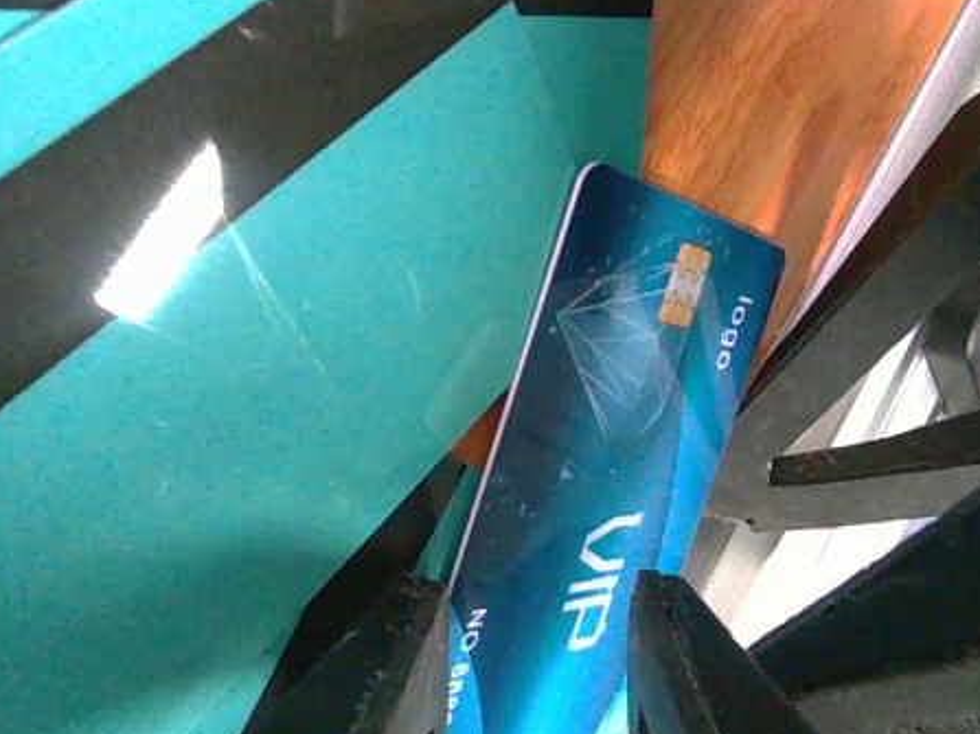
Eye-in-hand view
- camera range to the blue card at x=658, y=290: 0.113 m
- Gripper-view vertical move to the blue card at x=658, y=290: up
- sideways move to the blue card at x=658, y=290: right 0.015 m
